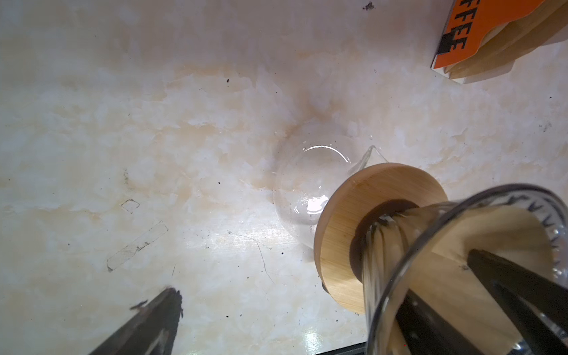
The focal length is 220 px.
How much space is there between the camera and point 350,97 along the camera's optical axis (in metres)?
0.248

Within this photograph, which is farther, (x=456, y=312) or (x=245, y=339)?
(x=245, y=339)

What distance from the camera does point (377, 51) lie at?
244 mm

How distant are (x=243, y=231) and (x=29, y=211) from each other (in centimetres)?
19.1

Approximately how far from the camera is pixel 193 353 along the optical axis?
0.889ft

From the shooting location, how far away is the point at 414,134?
0.914ft

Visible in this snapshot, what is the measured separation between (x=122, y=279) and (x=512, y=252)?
0.313 metres

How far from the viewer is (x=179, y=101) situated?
20.8 centimetres

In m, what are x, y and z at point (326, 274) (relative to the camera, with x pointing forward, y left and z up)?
(0.141, -0.026, -0.057)

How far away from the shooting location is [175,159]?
0.219 meters

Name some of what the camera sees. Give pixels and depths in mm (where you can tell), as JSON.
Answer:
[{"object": "clear jug", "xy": [303, 178]}, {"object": "dripper", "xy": [341, 207], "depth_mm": 134}, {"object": "paper filter", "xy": [480, 238], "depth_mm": 119}]

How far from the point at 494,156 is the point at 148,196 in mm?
448

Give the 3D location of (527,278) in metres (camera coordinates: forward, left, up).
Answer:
(0.099, -0.107, -0.042)

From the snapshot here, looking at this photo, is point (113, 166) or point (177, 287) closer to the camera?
point (113, 166)

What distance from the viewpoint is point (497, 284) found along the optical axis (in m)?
0.114

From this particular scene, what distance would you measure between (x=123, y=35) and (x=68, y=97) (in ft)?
0.221

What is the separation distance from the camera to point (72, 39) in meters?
0.180

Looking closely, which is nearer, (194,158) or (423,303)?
(423,303)
